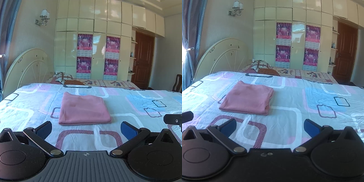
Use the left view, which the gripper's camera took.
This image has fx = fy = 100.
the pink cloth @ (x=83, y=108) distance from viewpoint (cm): 54
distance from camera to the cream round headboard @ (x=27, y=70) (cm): 120
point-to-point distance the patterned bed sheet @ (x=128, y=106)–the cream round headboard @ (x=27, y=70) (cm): 127
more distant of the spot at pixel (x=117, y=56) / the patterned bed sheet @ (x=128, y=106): spot at pixel (x=117, y=56)
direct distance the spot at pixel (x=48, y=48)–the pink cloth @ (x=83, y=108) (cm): 207
